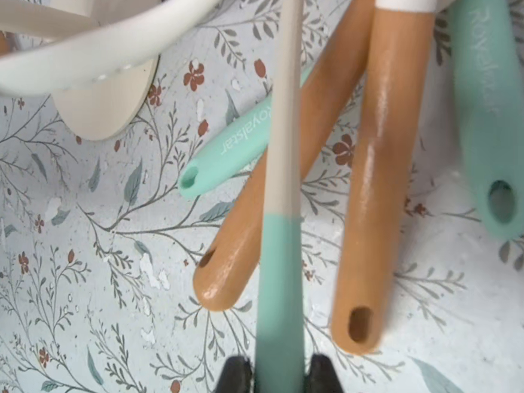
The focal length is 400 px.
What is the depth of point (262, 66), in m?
0.21
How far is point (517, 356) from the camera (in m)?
0.15
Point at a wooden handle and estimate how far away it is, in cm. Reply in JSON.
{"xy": [400, 32], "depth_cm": 12.9}
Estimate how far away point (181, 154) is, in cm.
24.3
